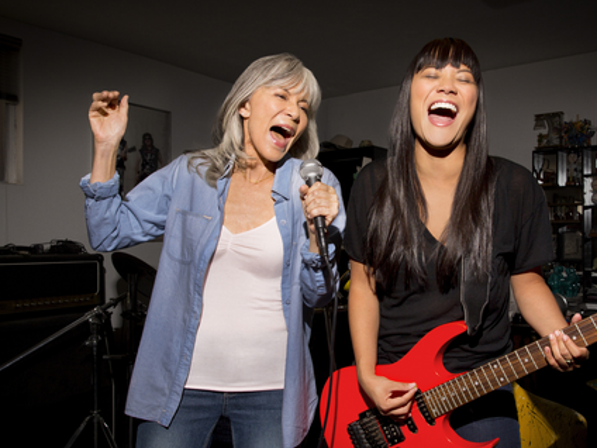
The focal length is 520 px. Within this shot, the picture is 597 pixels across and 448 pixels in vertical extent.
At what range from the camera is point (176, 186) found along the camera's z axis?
1.48 m

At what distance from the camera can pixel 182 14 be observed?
510 cm

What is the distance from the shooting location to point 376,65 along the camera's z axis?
6.50m

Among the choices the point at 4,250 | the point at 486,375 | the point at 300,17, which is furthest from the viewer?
the point at 300,17

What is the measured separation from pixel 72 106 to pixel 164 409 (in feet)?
16.4

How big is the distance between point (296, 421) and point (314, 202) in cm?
57

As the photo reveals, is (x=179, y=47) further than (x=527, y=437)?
Yes

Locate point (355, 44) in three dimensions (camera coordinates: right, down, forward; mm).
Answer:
(640, -1984, 5775)

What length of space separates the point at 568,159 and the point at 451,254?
17.8 feet

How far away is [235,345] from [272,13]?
430 cm

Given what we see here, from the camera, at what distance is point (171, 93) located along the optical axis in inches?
259

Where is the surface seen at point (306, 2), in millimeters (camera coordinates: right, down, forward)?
(81, -1974, 4727)

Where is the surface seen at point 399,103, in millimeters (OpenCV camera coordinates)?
(287, -342, 1461)

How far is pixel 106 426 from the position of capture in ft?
9.83

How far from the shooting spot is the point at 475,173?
4.41 feet

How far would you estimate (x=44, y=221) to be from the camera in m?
5.40

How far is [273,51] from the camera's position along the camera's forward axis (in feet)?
20.1

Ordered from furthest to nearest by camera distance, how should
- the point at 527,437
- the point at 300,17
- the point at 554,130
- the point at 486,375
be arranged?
the point at 554,130
the point at 300,17
the point at 527,437
the point at 486,375

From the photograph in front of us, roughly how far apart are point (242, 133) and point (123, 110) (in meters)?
0.31

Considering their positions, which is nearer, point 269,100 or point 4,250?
point 269,100

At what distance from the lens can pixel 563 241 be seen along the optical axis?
583cm

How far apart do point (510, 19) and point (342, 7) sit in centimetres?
165

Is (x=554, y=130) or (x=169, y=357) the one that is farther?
(x=554, y=130)
